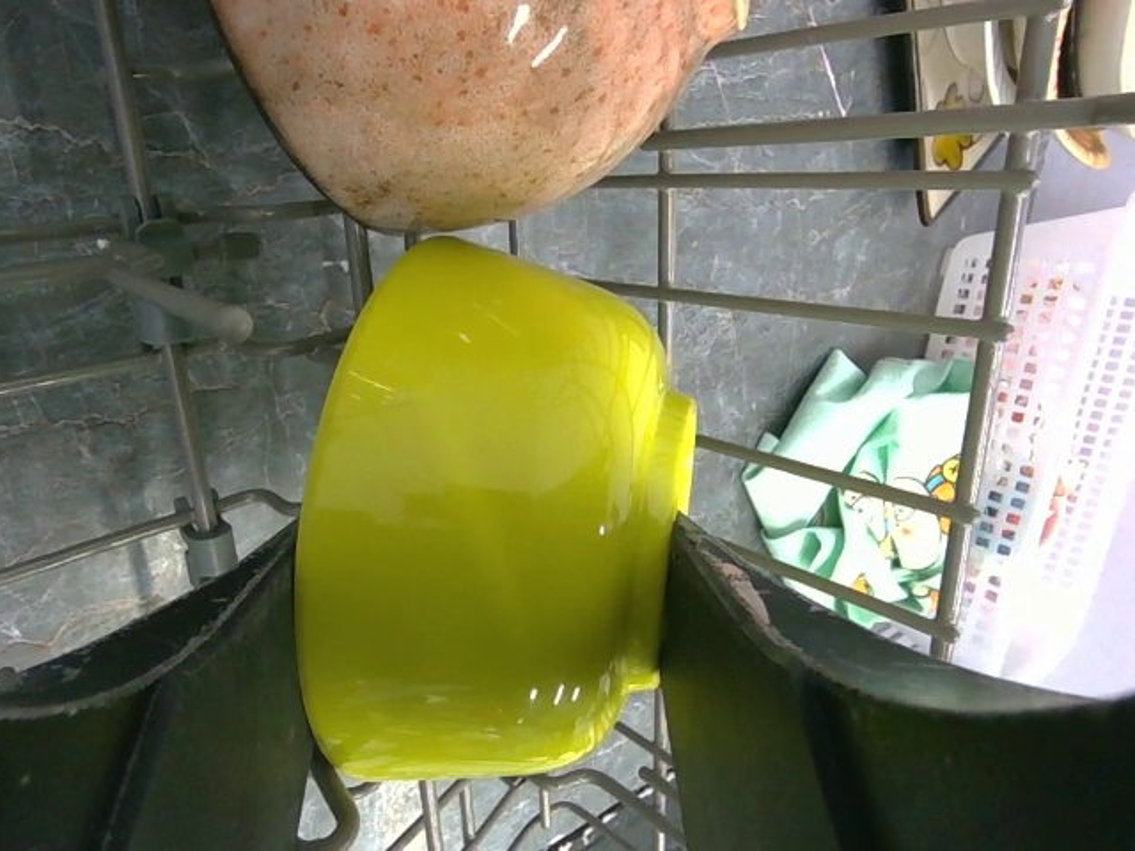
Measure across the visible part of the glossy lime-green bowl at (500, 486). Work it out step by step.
Real size ≈ 8.8 cm
Edges: (448, 776), (535, 266)
Size in pixels = sqrt((535 - 448)^2 + (776 - 266)^2) = 517 px
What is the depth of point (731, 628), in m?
0.089
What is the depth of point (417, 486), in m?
0.115
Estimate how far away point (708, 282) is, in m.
0.357
